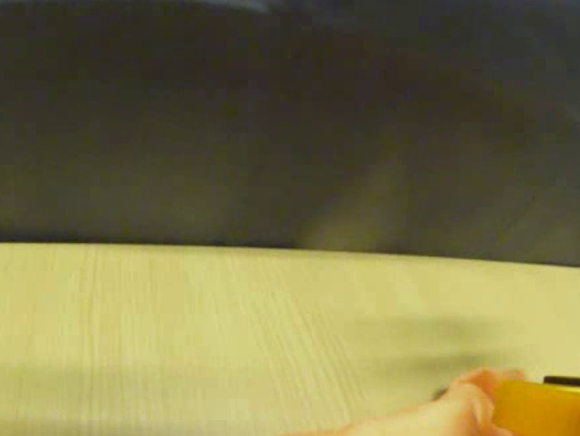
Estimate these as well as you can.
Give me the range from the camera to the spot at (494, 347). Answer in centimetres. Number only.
37.0
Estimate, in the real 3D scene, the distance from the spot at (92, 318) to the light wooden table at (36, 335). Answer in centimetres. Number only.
4.2
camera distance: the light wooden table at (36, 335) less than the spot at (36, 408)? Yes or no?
No.
